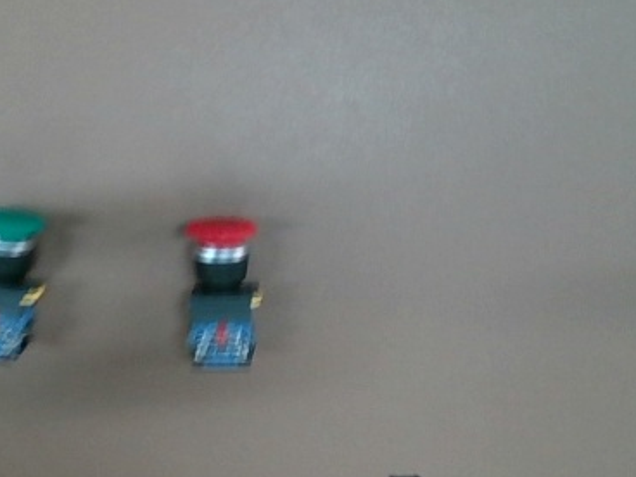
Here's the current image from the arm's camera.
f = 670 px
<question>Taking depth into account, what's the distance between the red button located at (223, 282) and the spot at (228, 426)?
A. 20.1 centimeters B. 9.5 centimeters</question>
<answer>B</answer>
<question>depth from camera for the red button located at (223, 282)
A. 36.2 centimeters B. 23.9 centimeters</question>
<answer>A</answer>
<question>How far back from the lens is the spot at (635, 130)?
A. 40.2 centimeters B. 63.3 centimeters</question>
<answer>A</answer>
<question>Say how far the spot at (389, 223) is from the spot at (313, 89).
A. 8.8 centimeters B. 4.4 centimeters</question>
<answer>A</answer>
